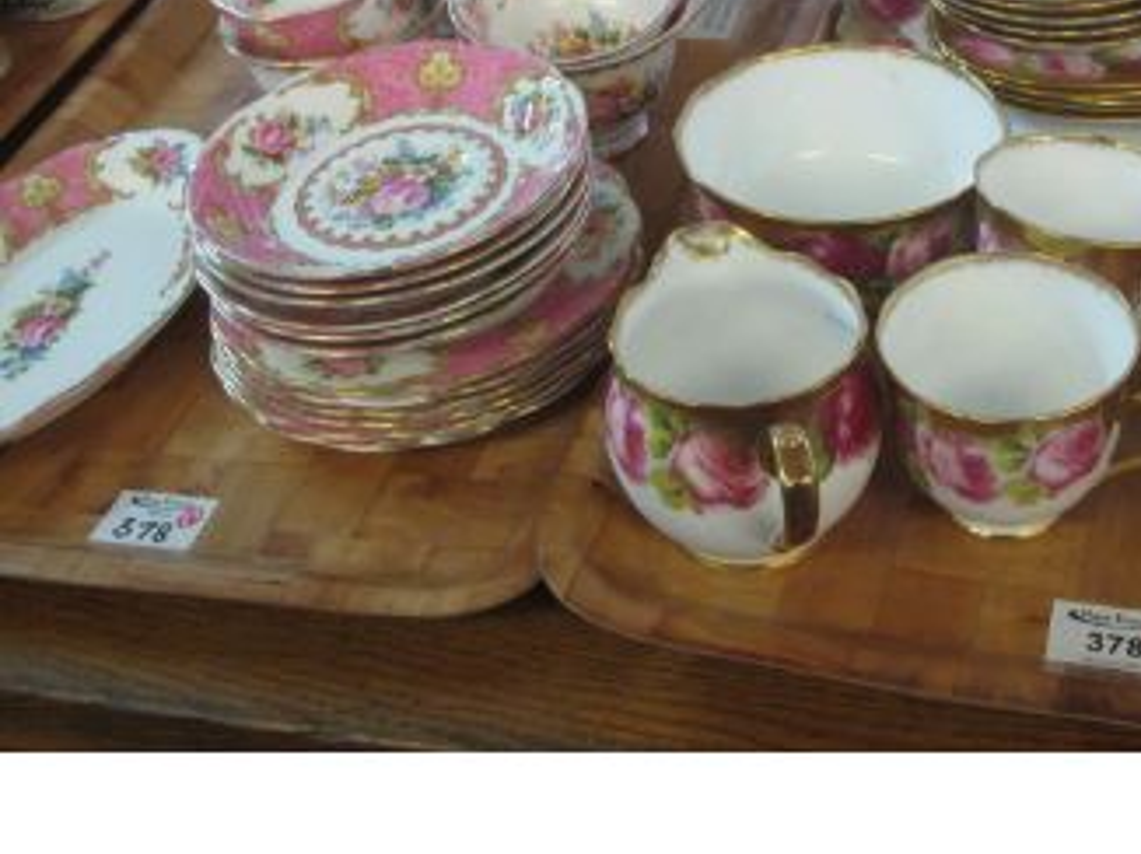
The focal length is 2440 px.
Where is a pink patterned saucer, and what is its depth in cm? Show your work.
Pixel: (386, 162)
Edges: (190, 211), (582, 110)
Size in pixels = sqrt((582 - 190)^2 + (211 - 110)^2) = 405 px
Physical size: about 14.4 cm
Depth = focal length * physical size / size in pixels = 2440 * 14.4 / 405 = 86.8 cm
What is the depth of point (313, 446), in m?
0.835
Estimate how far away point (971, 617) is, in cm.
75.6
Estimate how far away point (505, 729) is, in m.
0.769
